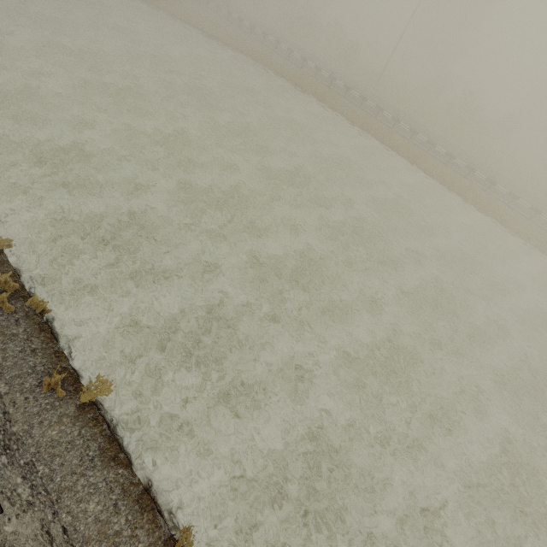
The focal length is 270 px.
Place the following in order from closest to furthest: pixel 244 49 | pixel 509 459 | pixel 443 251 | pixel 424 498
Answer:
pixel 424 498
pixel 509 459
pixel 443 251
pixel 244 49

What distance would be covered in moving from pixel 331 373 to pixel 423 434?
12.0ft

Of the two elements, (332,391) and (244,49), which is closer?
(332,391)

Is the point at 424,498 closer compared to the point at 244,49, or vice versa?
the point at 424,498

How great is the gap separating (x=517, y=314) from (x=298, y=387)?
13.9 metres

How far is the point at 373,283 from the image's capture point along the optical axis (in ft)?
43.3

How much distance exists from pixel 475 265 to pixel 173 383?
18.1m

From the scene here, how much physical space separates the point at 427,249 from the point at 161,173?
15371mm

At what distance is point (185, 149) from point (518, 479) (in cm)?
2022

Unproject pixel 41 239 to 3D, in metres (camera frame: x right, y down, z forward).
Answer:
(-8.07, -1.17, 9.51)

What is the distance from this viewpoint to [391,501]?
25.8 ft

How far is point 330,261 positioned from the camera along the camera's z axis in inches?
523

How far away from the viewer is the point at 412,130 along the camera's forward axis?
83.0 ft

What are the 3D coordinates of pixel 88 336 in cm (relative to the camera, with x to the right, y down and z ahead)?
(-546, 185, 807)

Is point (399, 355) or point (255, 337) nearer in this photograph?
point (255, 337)

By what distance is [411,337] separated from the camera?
38.8 ft

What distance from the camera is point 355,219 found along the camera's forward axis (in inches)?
630

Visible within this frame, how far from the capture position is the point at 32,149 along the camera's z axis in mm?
11922

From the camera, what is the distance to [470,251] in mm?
17719

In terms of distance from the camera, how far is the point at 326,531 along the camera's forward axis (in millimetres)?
7035

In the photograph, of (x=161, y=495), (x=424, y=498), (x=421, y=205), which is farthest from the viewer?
(x=421, y=205)

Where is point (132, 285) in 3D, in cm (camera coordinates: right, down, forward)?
(-491, 43, 948)
